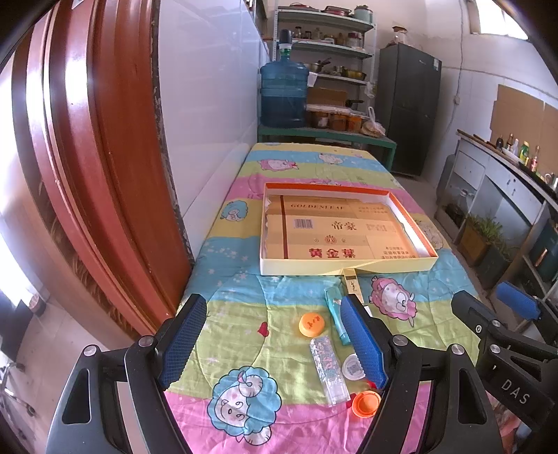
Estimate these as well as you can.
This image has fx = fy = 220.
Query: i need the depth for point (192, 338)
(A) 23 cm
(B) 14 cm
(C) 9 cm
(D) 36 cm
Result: C
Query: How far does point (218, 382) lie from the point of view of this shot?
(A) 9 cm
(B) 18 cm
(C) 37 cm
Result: B
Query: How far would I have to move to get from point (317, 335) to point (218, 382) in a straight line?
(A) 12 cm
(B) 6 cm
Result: A
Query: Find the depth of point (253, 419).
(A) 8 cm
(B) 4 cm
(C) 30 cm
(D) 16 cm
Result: D
